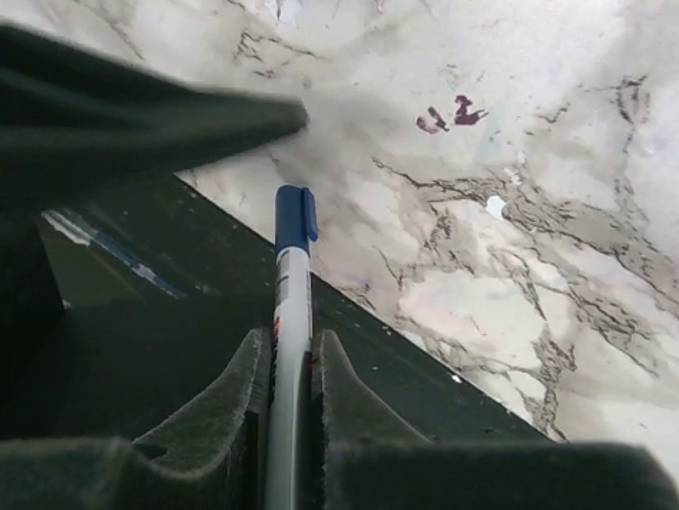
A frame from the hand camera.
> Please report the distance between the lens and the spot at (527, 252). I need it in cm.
Approximately 20 cm.
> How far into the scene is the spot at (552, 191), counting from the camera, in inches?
I'd estimate 7 in.
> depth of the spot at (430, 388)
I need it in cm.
25 cm or so.
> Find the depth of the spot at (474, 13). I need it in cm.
I'd estimate 16 cm.
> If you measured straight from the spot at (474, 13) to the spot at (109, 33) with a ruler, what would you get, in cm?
That's roughly 14 cm.
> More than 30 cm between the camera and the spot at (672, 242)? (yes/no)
no
